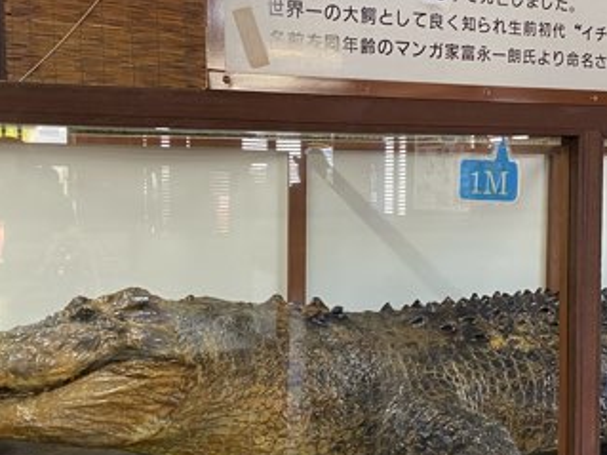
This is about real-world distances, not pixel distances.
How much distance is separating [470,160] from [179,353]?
0.59 meters

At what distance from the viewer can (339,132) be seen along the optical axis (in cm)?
103

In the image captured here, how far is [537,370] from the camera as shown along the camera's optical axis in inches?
65.2

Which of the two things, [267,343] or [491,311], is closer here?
[267,343]

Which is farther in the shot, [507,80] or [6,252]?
[6,252]

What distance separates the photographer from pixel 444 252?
6.32 ft

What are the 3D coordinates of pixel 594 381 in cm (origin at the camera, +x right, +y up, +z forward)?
(40, -21, 111)

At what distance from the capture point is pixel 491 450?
1.42m

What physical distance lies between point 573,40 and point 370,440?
33.1 inches

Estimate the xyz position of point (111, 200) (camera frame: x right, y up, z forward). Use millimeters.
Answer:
(-301, 43, 1386)

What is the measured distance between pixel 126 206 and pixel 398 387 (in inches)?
24.0

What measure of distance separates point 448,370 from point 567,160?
68 centimetres

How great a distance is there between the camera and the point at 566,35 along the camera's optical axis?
107cm

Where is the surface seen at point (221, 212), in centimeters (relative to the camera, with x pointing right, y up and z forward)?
(-14, 3, 150)

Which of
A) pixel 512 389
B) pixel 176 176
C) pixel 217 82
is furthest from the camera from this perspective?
pixel 512 389

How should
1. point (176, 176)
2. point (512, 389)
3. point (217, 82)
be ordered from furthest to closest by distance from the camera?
point (512, 389) → point (176, 176) → point (217, 82)

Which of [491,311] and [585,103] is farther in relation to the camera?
[491,311]

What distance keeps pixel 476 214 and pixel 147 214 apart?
0.68m

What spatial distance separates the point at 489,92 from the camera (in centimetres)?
103

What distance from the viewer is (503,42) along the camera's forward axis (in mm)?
1043

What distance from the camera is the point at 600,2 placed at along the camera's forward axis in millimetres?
1097

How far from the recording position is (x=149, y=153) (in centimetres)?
125

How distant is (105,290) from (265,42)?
66cm
